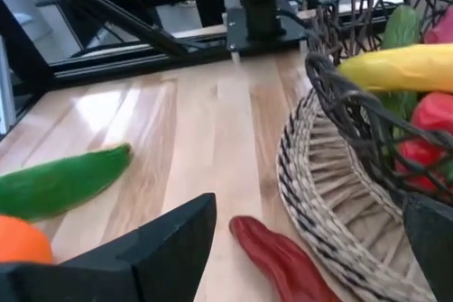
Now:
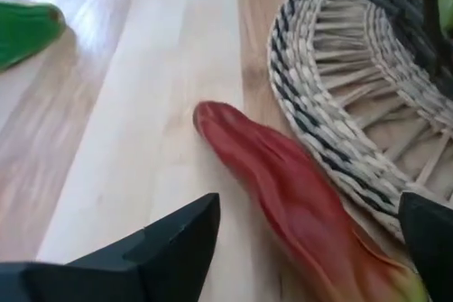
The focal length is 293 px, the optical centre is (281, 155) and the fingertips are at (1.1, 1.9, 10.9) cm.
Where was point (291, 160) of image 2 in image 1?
[296, 258]
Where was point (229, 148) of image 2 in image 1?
[256, 253]
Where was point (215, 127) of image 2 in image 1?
[245, 237]
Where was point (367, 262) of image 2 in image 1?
out of view
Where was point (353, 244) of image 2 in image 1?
out of view
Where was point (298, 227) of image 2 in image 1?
out of view
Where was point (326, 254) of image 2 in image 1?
out of view
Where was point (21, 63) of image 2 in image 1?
[107, 188]
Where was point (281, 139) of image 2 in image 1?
[289, 243]
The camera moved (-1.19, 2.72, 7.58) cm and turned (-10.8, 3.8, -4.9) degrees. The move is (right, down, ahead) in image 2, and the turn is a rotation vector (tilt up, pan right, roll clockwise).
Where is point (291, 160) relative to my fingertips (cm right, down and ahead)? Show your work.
In image 1: (296, 258)
Lens distortion: small
Corrected for the turn = (296, 258) rotated by (10.8, -3.8, 4.9) degrees = (270, 199)
Disparity in y = 199 - 160 = 39 px
Pixels from centre = 199 - 155 = 44 px
Depth = (focal length * move down - pixels from centre * move ahead) / disparity = (293 * 2.72 - 44 * 7.58) / 39 = (796.96 - 333.52) / 39 = 463.44 / 39 = 11.9 cm
Right of the camera = (x - centre x) * depth / focal length = (291 - 281) * 11.9 / 293 = 0.4 cm
Down from the camera = (y - centre y) * depth / focal length = (160 - 155) * 11.9 / 293 = 0.2 cm
Offset = (right, down, depth) - fingertips = (0.4, 0.2, 11.9) - (1.1, 1.9, 10.9) = (-0.7, -1.7, 1.0) cm
Between the fingers? no
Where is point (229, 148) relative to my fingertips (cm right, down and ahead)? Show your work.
In image 1: (256, 253)
Lens distortion: small
Corrected for the turn = (256, 253) rotated by (10.8, -3.8, 4.9) degrees = (232, 192)
Disparity in y = 192 - 148 = 44 px
Pixels from centre = 192 - 155 = 37 px
Depth = (focal length * move down - pixels from centre * move ahead) / disparity = (293 * 2.72 - 37 * 7.58) / 44 = (796.96 - 280.46) / 44 = 516.5 / 44 = 11.7 cm
Right of the camera = (x - centre x) * depth / focal length = (229 - 281) * 11.7 / 293 = -2.1 cm
Down from the camera = (y - centre y) * depth / focal length = (148 - 155) * 11.7 / 293 = -0.3 cm
Offset = (right, down, depth) - fingertips = (-2.1, -0.3, 11.7) - (1.1, 1.9, 10.9) = (-3.2, -2.2, 0.8) cm
Between the fingers? no
